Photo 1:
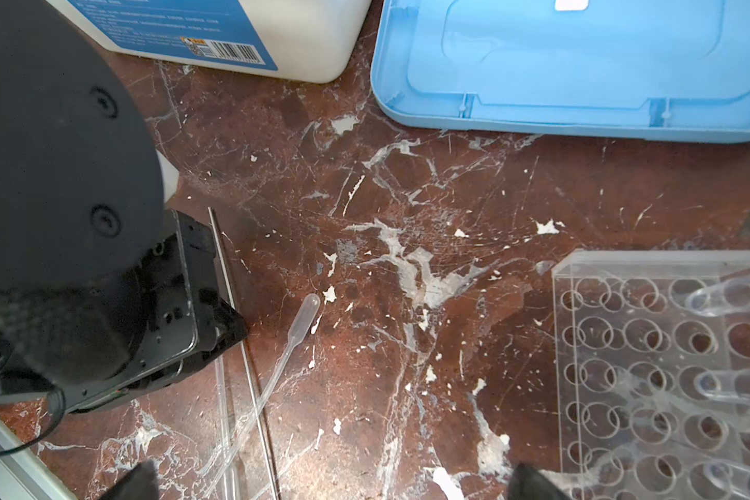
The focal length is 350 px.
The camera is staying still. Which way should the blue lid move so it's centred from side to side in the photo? left
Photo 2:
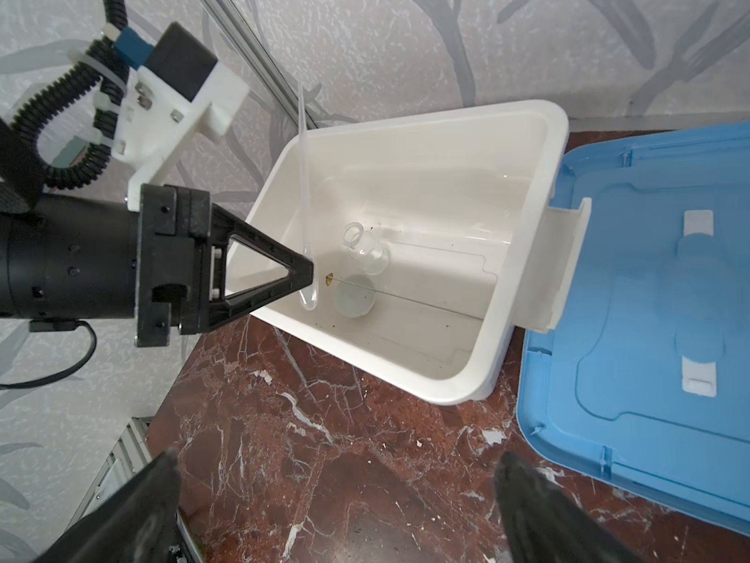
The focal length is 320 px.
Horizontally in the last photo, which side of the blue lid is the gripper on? left
